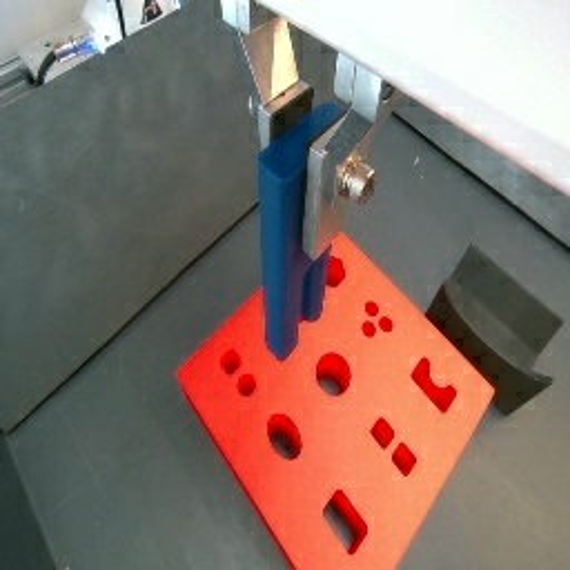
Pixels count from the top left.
Q1. For this photo, is point (156, 310) or the red block at (234, 386) closer to the camera?
A1. the red block at (234, 386)

Q2. What is the depth value of point (415, 139)?
A2. 57.7cm

Q3. Could you estimate how much farther point (168, 210) is from the camera than point (257, 54)?
A3. 31.5cm

Q4. Which is nearer in depth, point (223, 277) or point (426, 381)?
A4. point (426, 381)

